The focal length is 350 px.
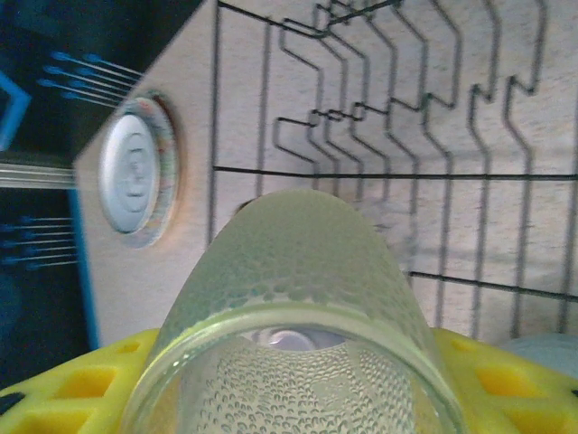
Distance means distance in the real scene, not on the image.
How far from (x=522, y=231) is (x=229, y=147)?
34.3cm

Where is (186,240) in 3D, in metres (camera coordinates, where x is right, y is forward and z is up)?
(-0.158, 0.538, -0.030)

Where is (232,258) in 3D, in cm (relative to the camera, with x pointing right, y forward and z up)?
(-1.3, 7.7, -0.8)

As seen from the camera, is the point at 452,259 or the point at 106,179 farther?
the point at 106,179

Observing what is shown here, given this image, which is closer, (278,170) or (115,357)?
(115,357)

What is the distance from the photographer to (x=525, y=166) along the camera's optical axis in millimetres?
253

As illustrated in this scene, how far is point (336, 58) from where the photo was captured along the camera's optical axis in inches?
14.02

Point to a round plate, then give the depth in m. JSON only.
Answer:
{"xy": [135, 181], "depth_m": 0.606}

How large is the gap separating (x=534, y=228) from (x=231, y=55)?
397 mm

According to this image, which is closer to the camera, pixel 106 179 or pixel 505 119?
pixel 505 119

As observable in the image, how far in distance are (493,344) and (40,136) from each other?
84.4 centimetres

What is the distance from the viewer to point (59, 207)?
86.4 cm

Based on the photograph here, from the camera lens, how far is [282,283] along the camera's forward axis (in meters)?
0.063

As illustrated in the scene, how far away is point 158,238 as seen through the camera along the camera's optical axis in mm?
557

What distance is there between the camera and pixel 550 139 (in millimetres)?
243

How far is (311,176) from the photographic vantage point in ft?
1.245

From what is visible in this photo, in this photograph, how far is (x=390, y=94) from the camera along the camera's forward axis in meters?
0.318

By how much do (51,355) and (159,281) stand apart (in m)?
0.390
